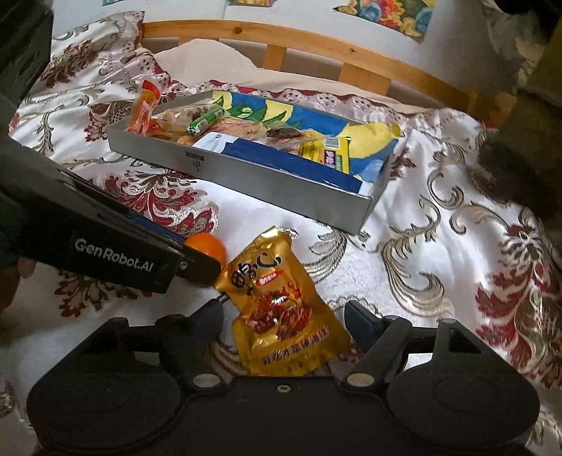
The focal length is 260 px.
the gold packet @ 281,308 depth value:
5.9 inches
Distance (the gold packet @ 281,308, the wooden bed rail @ 315,53):
22.4 inches
the spot at 258,61/the spot at 357,349 farther from lens:
the spot at 258,61
nearer to lens (the spot at 320,282 / the wooden bed rail @ 315,53):
the spot at 320,282
the spot at 92,239 camera distance:
2.5 inches
further back: the spot at 313,254 or the spot at 424,189:
the spot at 424,189
the spot at 313,258 depth (from camera):
6.9 inches
